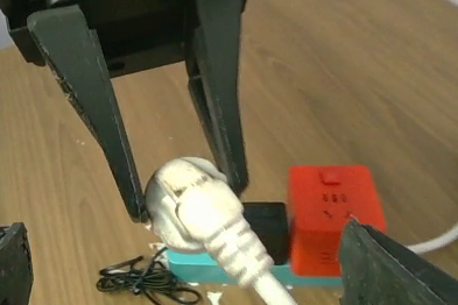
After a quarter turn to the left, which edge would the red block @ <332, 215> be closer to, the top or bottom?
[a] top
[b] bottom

[a] top

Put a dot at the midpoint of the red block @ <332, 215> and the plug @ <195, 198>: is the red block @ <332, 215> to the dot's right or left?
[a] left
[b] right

[b] right

